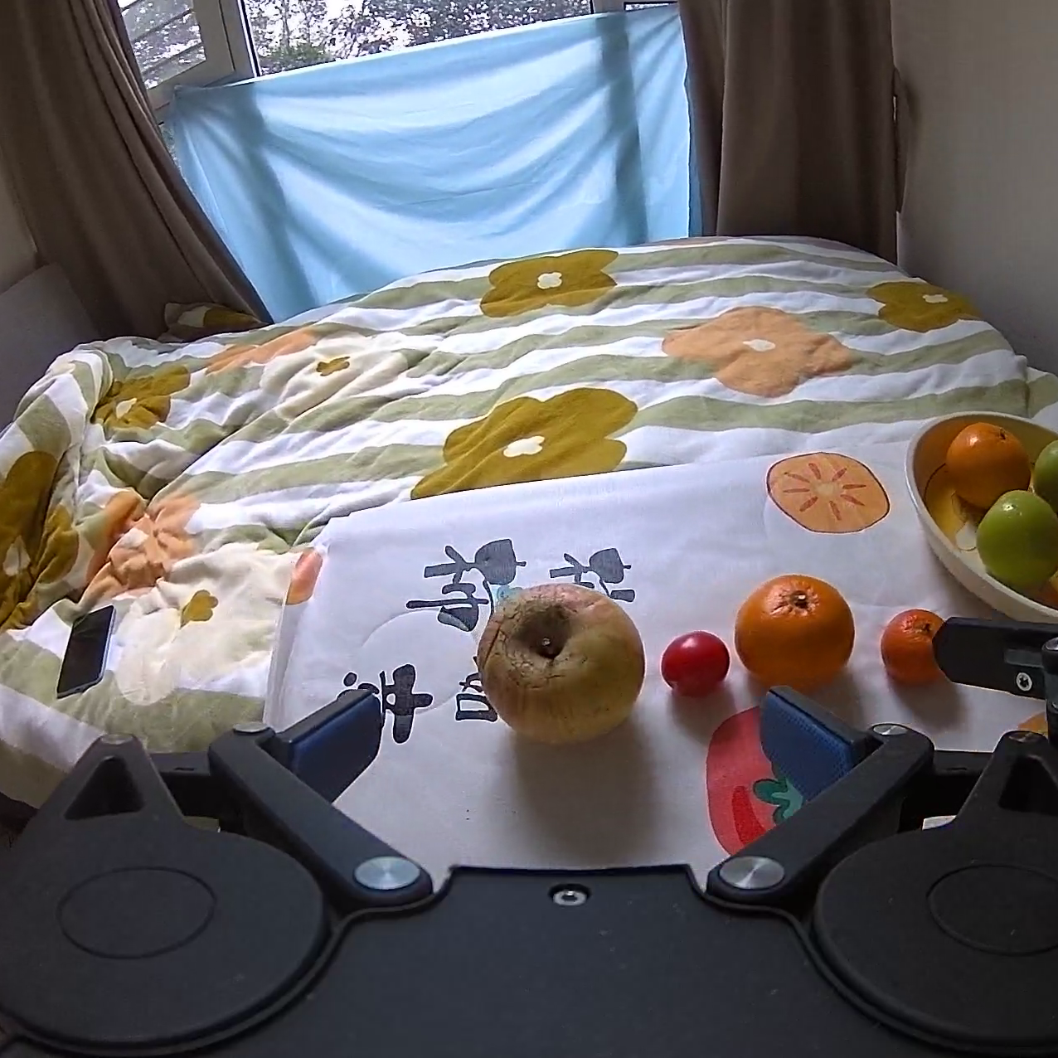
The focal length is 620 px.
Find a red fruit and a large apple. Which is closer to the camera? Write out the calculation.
Red fruit: at (693, 667), depth ≈ 28.1 cm
Large apple: at (560, 659), depth ≈ 25.2 cm
Depths: 25.2 < 28.1
Closer: large apple
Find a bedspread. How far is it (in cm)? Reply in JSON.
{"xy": [167, 483], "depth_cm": 86.5}
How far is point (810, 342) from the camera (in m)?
0.88
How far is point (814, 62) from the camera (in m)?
1.01
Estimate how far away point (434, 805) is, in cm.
26.7
